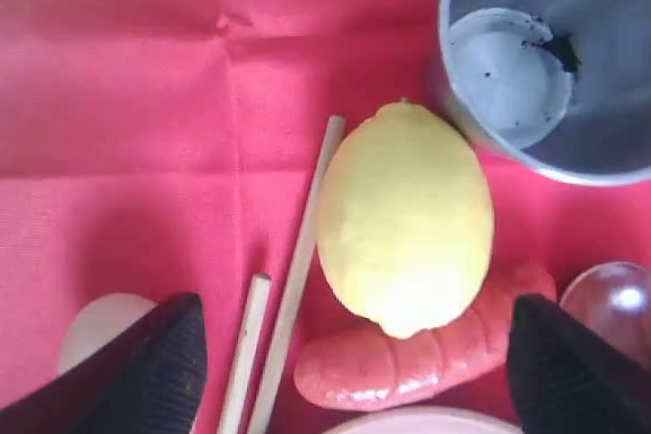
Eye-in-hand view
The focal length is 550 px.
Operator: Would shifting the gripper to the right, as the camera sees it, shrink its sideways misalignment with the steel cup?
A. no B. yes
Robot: B
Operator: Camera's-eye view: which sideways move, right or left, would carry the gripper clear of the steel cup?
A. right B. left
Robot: B
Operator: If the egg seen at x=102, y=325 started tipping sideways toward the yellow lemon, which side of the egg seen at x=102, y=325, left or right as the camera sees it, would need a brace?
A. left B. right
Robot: B
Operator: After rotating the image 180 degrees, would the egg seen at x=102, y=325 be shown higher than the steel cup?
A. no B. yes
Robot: B
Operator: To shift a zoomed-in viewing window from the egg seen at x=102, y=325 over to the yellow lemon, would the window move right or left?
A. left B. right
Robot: B
